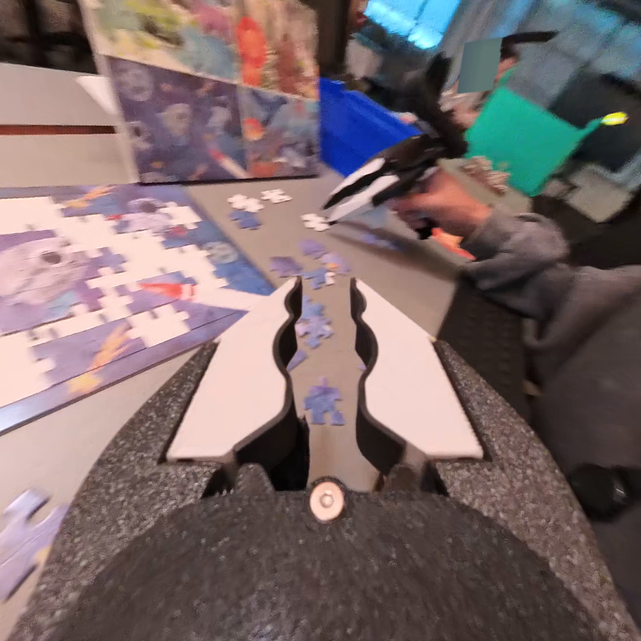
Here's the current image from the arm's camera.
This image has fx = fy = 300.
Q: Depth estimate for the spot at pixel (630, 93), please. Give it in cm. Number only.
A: 403.1
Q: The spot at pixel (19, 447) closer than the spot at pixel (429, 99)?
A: Yes.
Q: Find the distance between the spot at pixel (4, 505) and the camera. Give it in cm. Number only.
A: 14.3
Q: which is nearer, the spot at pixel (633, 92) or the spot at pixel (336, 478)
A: spot at pixel (336, 478)
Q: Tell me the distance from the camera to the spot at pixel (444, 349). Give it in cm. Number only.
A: 9.0
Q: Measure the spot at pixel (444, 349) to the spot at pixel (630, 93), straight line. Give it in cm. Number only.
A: 687.9
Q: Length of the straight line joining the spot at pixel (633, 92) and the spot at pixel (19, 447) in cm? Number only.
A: 700.8
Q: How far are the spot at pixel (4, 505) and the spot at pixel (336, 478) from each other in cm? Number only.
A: 16.2
